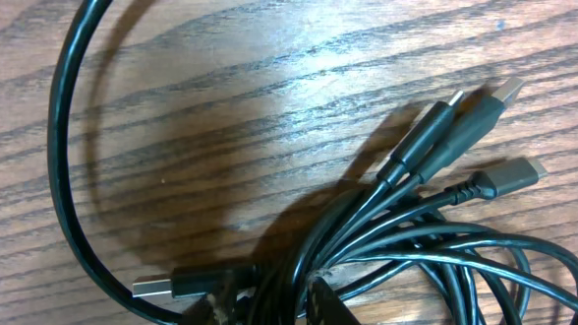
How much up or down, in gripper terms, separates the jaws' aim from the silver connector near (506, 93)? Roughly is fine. Up: 0.05 metres
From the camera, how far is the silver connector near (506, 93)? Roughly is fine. ~0.12 metres
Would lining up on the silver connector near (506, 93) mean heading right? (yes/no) Yes
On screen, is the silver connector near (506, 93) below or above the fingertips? Above
